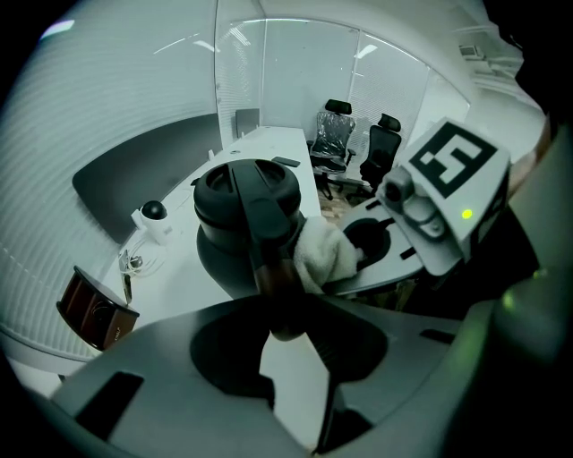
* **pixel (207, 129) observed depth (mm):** 581
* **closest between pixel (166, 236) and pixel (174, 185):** pixel (166, 236)
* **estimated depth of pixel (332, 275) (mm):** 106
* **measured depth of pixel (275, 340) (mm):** 191
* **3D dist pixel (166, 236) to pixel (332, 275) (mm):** 378
